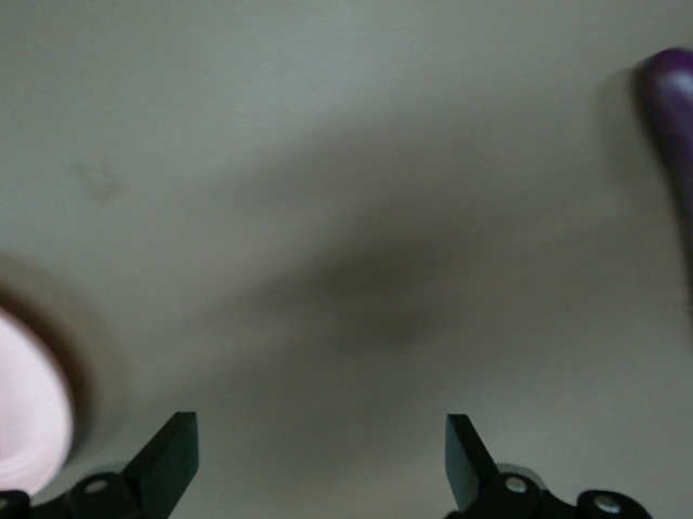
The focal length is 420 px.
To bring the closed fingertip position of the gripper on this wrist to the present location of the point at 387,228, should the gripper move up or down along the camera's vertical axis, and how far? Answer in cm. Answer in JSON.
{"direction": "up", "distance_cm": 8.6}

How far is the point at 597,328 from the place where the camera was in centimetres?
31.1

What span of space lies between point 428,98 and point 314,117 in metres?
0.070

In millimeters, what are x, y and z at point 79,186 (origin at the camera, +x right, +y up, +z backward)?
(-172, 50, -265)

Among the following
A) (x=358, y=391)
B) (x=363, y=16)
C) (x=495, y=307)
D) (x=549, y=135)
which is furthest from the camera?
(x=358, y=391)

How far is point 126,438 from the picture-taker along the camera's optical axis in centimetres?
33.2

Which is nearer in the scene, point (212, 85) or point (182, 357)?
point (212, 85)

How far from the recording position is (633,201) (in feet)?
0.915

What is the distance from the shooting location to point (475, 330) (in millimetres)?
309

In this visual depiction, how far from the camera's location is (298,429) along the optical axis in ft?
1.098

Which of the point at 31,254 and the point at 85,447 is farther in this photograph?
the point at 85,447

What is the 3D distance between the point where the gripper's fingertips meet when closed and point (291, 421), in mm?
182

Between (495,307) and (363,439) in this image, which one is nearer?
(495,307)

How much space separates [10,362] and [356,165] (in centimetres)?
27.9

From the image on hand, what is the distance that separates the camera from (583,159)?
269 mm

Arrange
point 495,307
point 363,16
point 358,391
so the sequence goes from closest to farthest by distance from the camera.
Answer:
point 363,16 → point 495,307 → point 358,391

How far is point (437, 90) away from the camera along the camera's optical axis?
253 mm

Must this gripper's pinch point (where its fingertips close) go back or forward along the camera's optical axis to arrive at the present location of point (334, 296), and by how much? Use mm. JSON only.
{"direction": "forward", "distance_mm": 132}

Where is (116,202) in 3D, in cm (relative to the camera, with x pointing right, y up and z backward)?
(-15.1, 4.0, -27.0)

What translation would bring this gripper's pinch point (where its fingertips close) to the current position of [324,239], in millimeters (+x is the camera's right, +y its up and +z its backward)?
(-7, 79, -118)

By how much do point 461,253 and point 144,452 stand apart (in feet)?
0.738

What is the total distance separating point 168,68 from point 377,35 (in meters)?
0.124

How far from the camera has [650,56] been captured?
24.9 cm

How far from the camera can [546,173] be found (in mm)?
271

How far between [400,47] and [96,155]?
0.645ft

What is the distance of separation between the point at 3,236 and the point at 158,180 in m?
0.113

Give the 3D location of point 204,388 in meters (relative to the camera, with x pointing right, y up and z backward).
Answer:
(-0.111, -0.095, -0.319)
